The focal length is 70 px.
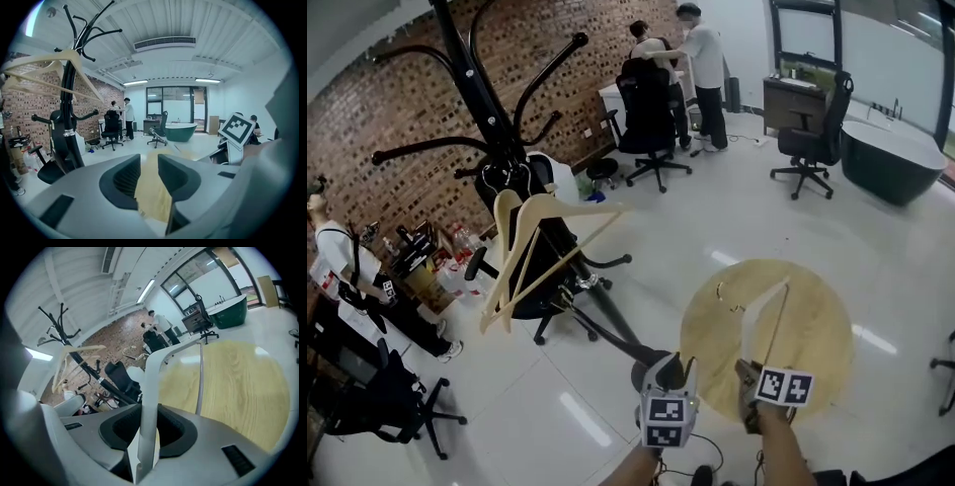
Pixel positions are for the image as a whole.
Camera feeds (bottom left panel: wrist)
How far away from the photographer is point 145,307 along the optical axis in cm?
464.7

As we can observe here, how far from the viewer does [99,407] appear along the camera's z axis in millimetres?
2446

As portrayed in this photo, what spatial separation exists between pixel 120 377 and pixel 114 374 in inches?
6.77

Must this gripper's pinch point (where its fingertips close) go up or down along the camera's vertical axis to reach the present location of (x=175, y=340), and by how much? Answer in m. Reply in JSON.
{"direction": "up", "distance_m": 1.374}

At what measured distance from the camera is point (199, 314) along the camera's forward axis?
2364 millimetres

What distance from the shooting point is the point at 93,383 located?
2856 mm

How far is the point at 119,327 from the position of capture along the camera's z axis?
3633mm

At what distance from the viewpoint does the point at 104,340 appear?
321.9 cm

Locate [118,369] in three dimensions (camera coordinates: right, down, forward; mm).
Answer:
(-732, 62, 1660)

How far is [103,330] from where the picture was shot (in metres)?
3.185

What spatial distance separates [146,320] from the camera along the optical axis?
4612 mm

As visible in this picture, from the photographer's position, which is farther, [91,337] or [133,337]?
[133,337]

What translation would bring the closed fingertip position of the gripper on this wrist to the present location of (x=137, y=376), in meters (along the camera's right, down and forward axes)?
(-0.465, 0.388, 3.011)

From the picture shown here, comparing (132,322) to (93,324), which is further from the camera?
(132,322)

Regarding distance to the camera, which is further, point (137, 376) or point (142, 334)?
point (142, 334)

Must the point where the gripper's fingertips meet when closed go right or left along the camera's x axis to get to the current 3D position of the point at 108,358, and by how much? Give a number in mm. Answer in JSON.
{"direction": "left", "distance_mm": 1977}

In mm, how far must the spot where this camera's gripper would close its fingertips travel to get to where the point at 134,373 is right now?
3127

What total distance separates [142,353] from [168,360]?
1.789 metres

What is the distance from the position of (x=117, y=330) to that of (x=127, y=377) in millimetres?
3202

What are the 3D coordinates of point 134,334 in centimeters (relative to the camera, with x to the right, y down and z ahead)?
(-82.2, -197.1, 411.3)

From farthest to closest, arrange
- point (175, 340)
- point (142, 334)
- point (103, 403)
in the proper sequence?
point (142, 334)
point (175, 340)
point (103, 403)

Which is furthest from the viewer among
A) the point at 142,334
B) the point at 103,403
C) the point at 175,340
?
the point at 142,334

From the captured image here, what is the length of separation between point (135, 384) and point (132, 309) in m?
5.001

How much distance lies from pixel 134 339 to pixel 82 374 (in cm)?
329.7

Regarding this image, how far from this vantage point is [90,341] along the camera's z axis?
2851 mm

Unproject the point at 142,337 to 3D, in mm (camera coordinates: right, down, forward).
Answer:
(-412, -1839, 4336)

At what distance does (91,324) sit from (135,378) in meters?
3.657
